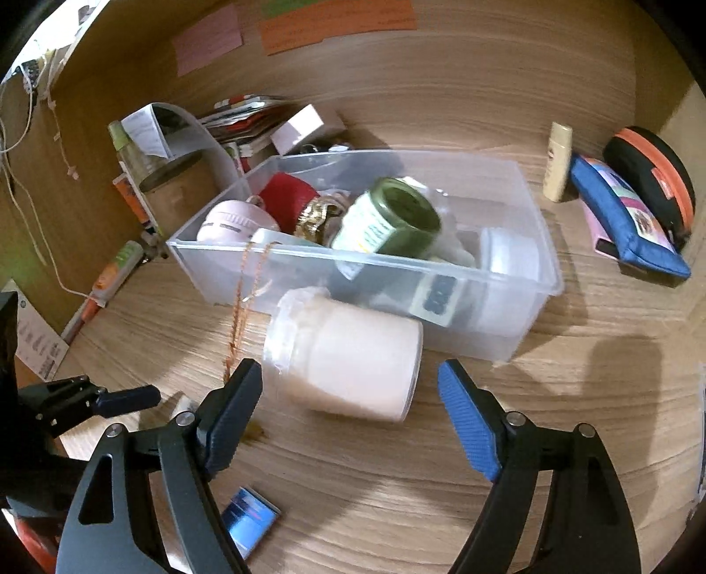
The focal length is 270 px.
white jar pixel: <348, 358>
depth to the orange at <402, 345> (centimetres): not in the image
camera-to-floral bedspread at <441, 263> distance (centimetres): not in this picture
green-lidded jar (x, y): <392, 221>
